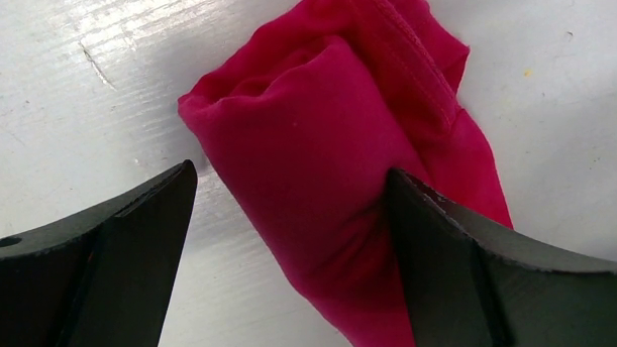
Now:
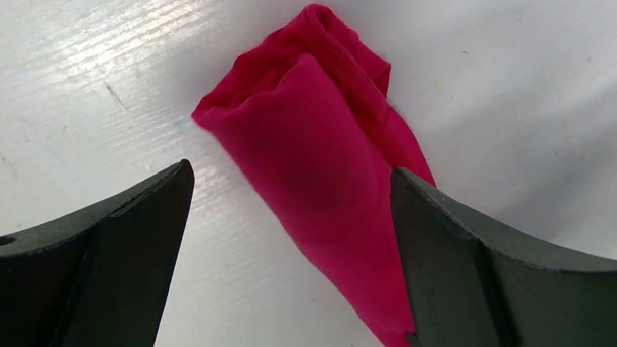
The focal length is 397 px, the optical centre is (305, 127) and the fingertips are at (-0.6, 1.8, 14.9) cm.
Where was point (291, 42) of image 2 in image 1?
[333, 11]
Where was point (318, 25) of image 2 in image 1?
out of view
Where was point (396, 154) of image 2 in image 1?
[459, 173]
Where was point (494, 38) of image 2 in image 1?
[615, 16]
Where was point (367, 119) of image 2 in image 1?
[424, 125]
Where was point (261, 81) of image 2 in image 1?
[281, 64]
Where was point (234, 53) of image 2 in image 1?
[256, 20]
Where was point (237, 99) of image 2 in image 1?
[243, 86]
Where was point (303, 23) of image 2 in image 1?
out of view
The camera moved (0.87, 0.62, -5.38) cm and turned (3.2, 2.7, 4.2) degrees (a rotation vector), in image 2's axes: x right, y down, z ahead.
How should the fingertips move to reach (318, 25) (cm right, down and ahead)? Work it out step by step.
Same point in image 1: out of view, so can't triangulate
Depth ≈ 18.5 cm
Right of the camera = (x - centre x) * depth / focal length = (318 - 305) * 18.5 / 397 = 0.6 cm
Down from the camera = (y - centre y) * depth / focal length = (25 - 127) * 18.5 / 397 = -4.8 cm
Offset = (right, down, depth) - fingertips = (0.6, -4.8, 18.5) - (-0.6, 1.8, 14.9) = (1.2, -6.6, 3.6) cm
Is that point where the fingertips would close? no
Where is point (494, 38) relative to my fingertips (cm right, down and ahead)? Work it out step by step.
Same point in image 1: (615, 16)
Lens distortion: small
Without the rotation = (615, 16) rotated by (-3.2, -2.7, -4.2) degrees = (574, 22)
Shift in x = 574 - 494 = 80 px
Pixels from centre = 574 - 305 = 269 px
Depth = (focal length * move right - pixels from centre * move ahead) / shift = (397 * 0.87 - 269 * (-5.38)) / 80 = (345.39 - (-1447.22)) / 80 = 1792.61 / 80 = 22.4 cm
Right of the camera = (x - centre x) * depth / focal length = (494 - 305) * 22.4 / 397 = 10.7 cm
Down from the camera = (y - centre y) * depth / focal length = (38 - 127) * 22.4 / 397 = -5.0 cm
Offset = (right, down, depth) - fingertips = (10.7, -5.0, 22.4) - (-0.6, 1.8, 14.9) = (11.3, -6.8, 7.5) cm
Is that point where the fingertips would close? no
